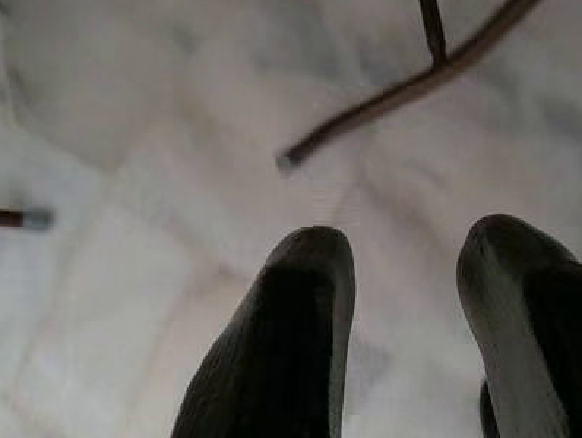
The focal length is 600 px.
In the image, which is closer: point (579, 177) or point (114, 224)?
point (579, 177)

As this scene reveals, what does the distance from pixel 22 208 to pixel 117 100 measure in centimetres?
19.1

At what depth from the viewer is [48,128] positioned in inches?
33.65

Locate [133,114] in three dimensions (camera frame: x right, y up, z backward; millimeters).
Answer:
(-209, 140, -829)

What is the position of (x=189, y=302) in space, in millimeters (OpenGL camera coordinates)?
(-120, -101, -740)

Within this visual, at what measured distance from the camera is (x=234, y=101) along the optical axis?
800 millimetres

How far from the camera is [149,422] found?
2.357ft

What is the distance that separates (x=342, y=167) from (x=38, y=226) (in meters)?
0.409

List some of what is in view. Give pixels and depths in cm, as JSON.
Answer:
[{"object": "pale floor", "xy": [113, 73], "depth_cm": 84.7}]

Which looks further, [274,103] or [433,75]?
[274,103]

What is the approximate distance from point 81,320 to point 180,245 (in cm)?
15.2

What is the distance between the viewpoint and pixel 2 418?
0.766 m

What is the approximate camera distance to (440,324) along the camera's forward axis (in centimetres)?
65.6

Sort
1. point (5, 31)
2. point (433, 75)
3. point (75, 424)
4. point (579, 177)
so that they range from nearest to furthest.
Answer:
point (433, 75) < point (579, 177) < point (75, 424) < point (5, 31)

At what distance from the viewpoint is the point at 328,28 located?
31.22 inches

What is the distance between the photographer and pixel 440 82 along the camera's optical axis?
56.7 cm

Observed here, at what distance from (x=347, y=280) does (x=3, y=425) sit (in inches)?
31.36

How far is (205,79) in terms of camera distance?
2.677 ft
